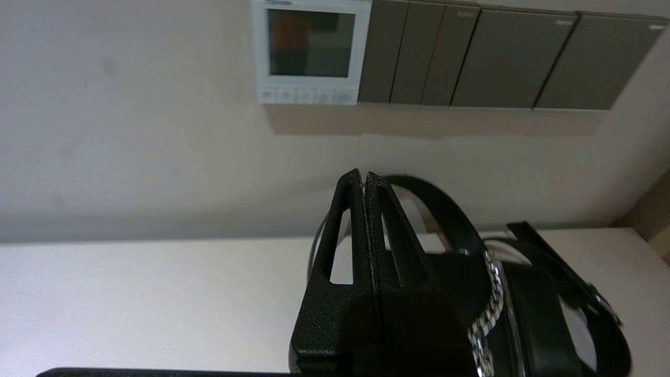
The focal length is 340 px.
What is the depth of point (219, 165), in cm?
35.1
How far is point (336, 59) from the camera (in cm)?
26.8
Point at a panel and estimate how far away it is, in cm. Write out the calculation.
Pixel: (310, 52)
Edges: (254, 52), (363, 52)
Size in pixels = 363 − 254 = 109 px
Physical size ≈ 8.4 cm
Depth = focal length × physical size ÷ size in pixels = 340 × 8.4 ÷ 109 = 26.2 cm
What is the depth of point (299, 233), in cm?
43.8
